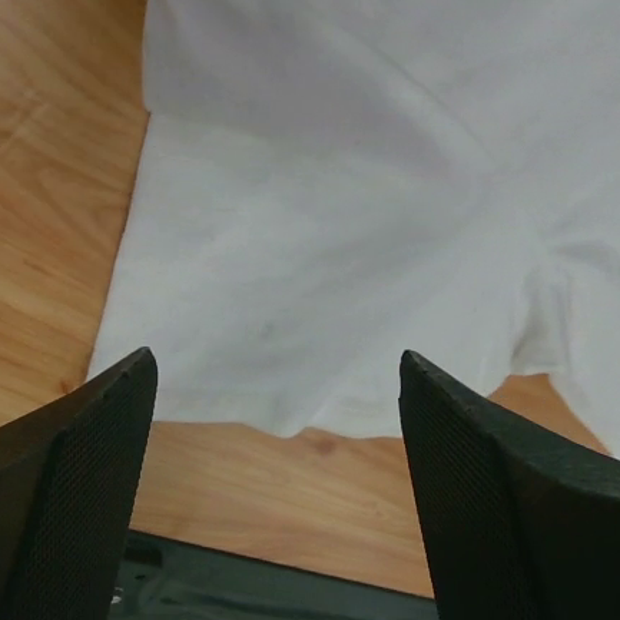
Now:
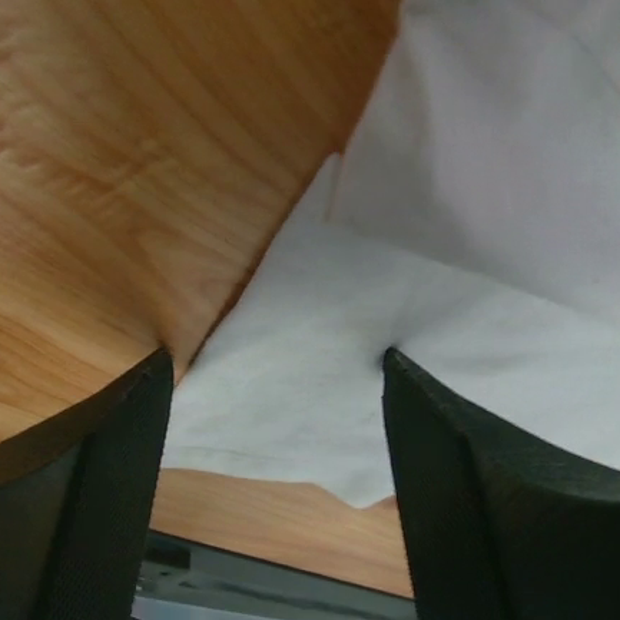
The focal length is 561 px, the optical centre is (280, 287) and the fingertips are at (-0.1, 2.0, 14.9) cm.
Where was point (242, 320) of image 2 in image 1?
[135, 240]
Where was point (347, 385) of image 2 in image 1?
[239, 295]
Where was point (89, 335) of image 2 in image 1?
[18, 281]
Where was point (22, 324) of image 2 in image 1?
out of view
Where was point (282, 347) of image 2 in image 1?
[175, 260]
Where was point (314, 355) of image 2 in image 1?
[203, 265]
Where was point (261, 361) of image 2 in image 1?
[161, 279]
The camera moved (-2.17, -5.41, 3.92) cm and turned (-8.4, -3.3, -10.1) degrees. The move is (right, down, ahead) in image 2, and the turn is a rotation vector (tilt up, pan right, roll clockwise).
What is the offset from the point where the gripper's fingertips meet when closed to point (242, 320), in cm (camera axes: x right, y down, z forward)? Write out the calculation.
In image 1: (135, 240)
Lens distortion: small
Corrected for the turn = (135, 240) rotated by (8.4, 3.3, 10.1) degrees = (183, 135)
Parallax in y = 135 - 320 = -185 px
Pixels from centre = 135 - 287 = -152 px
Depth = (focal length * move down - pixels from centre * move ahead) / parallax = (561 * (-5.41) - (-152) * 3.92) / (-185) = (-3035.01 - (-595.84)) / (-185) = -2439.17 / (-185) = 13.2 cm
Right of the camera = (x - centre x) * depth / focal length = (242 - 280) * 13.2 / 561 = -0.9 cm
Down from the camera = (y - centre y) * depth / focal length = (320 - 287) * 13.2 / 561 = 0.8 cm
Offset = (right, down, depth) - fingertips = (-0.9, 0.8, 13.2) - (-0.1, 2.0, 14.9) = (-0.8, -1.2, -1.7) cm
Would the fingertips close on that exact spot? no
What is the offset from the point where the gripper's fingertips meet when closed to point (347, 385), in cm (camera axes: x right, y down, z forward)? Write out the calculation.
In image 1: (239, 295)
Lens distortion: small
Corrected for the turn = (239, 295) rotated by (8.4, 3.3, 10.1) degrees = (278, 208)
Parallax in y = 208 - 385 = -177 px
Pixels from centre = 208 - 287 = -79 px
Depth = (focal length * move down - pixels from centre * move ahead) / parallax = (561 * (-5.41) - (-79) * 3.92) / (-177) = (-3035.01 - (-309.68)) / (-177) = -2725.33 / (-177) = 15.4 cm
Right of the camera = (x - centre x) * depth / focal length = (347 - 280) * 15.4 / 561 = 1.8 cm
Down from the camera = (y - centre y) * depth / focal length = (385 - 287) * 15.4 / 561 = 2.7 cm
Offset = (right, down, depth) - fingertips = (1.8, 2.7, 15.4) - (-0.1, 2.0, 14.9) = (1.9, 0.7, 0.5) cm
Would the fingertips close on that exact spot? yes
